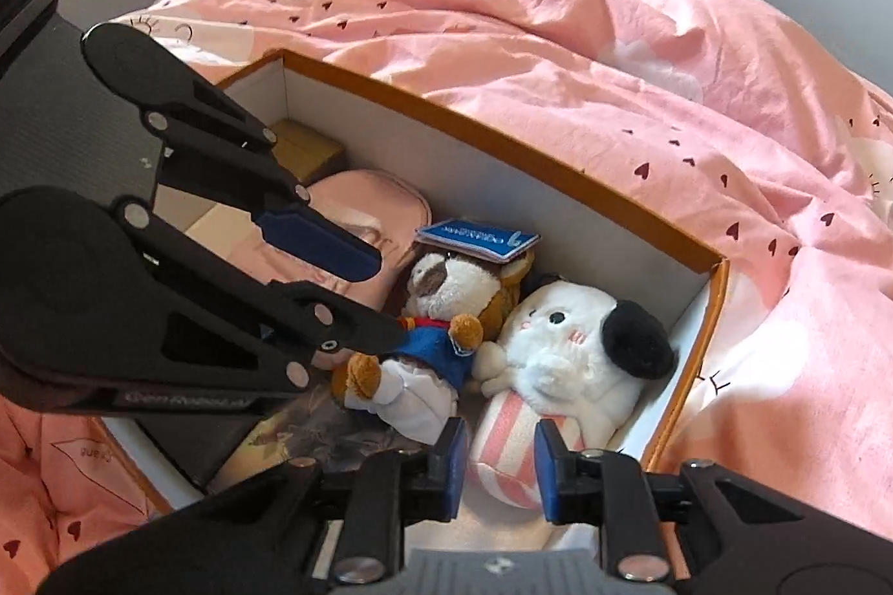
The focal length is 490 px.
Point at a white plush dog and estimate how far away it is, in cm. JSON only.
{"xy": [575, 345], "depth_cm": 21.3}
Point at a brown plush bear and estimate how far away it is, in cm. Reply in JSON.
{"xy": [433, 331], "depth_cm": 22.8}
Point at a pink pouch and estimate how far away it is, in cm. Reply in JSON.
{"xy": [376, 208], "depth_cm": 25.6}
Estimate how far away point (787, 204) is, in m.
0.36
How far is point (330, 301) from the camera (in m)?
0.13
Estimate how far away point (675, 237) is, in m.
0.21
